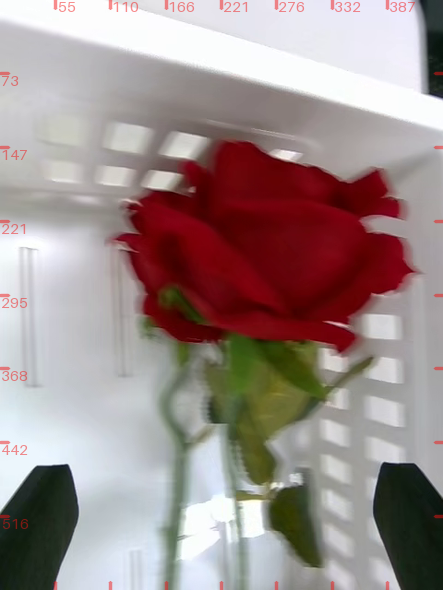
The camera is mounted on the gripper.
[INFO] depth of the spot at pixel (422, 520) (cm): 8.1
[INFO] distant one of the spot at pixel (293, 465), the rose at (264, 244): spot at pixel (293, 465)
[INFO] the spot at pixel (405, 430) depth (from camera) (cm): 20.5
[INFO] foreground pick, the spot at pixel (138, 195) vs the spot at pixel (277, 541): spot at pixel (138, 195)
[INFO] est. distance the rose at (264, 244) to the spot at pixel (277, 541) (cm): 21.5
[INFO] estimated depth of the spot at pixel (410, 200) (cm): 18.7
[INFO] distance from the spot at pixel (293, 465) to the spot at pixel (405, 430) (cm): 8.3
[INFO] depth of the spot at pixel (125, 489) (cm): 21.0
